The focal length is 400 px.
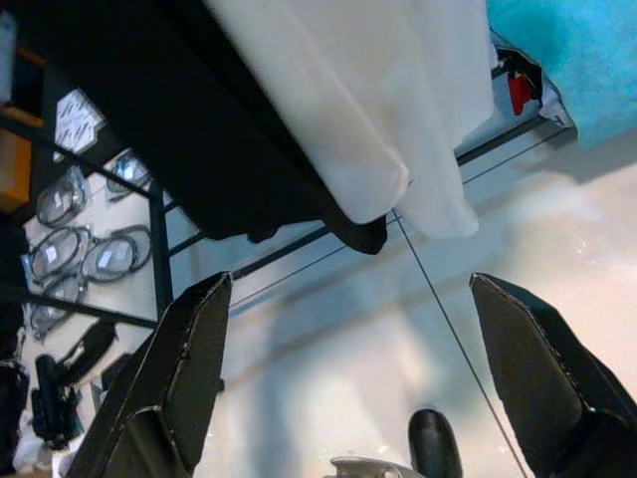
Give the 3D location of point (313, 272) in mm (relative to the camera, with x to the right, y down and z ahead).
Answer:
(-10, 77, 800)

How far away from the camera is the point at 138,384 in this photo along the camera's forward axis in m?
0.070

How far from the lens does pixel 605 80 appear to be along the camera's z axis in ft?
1.643

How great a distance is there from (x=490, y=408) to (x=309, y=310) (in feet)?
1.146

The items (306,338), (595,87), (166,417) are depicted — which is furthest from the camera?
(306,338)

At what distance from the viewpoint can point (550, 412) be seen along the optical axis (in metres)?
0.075

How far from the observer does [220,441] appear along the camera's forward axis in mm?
779

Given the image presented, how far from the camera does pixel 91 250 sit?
126.4cm

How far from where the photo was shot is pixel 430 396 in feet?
2.069

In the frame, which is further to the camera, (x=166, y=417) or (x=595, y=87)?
(x=595, y=87)

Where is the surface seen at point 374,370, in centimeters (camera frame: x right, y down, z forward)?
(9.6, 23.5, 68.7)

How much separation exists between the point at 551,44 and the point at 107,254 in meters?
1.214

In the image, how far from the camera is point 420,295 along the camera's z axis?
69.3 centimetres

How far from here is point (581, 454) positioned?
7.2 cm

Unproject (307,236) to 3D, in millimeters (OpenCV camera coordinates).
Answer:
(-23, 7, 829)

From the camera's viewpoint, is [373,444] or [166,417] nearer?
[166,417]

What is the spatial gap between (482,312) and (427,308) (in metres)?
0.598

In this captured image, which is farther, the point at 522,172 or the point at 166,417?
the point at 522,172

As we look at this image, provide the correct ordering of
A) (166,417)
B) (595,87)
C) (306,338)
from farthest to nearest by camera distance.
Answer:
(306,338) > (595,87) > (166,417)

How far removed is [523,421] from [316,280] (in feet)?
2.330

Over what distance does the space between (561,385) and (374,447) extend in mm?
653

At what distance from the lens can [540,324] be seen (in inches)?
3.20
